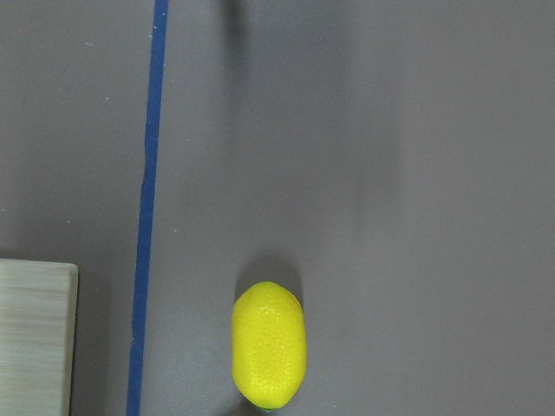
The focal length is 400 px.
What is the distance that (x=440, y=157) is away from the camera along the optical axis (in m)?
0.314

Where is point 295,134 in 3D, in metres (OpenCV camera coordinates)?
(0.013, -0.055, 0.305)

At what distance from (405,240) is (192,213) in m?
0.165

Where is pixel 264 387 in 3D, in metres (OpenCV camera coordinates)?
(-0.009, 0.118, 0.261)

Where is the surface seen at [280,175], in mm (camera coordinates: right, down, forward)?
(1, -24, 304)

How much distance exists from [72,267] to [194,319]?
0.095 m

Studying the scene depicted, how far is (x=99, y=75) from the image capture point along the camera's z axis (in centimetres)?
29.4

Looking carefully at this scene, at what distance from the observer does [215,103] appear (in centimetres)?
30.0

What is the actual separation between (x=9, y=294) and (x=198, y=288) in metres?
0.130

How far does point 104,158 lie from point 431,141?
0.248 meters

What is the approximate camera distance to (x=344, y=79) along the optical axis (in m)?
0.308

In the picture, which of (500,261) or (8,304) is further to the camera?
(500,261)

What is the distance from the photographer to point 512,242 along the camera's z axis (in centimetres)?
31.8

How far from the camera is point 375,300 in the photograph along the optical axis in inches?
12.22

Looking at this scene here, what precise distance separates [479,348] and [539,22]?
0.871 ft

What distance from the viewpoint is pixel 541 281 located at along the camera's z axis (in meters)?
0.320

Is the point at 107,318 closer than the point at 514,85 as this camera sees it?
Yes

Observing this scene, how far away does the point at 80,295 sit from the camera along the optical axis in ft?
0.965

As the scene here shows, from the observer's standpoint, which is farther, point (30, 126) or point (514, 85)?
point (514, 85)

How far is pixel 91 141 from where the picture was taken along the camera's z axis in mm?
294

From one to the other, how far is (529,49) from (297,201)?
0.222 meters
